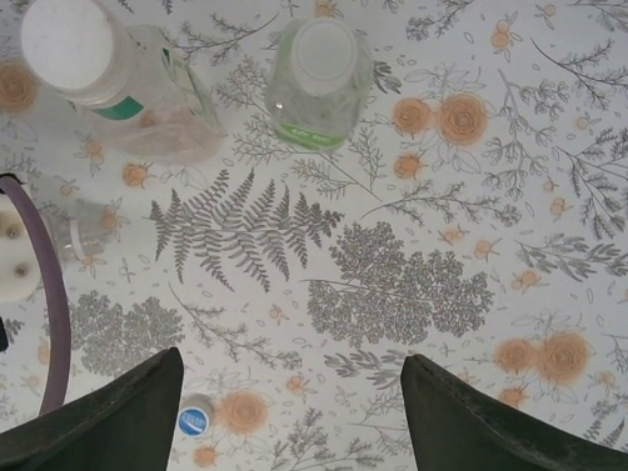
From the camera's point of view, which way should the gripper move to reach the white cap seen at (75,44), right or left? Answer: Left
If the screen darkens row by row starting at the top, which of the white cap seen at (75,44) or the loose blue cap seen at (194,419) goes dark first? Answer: The white cap
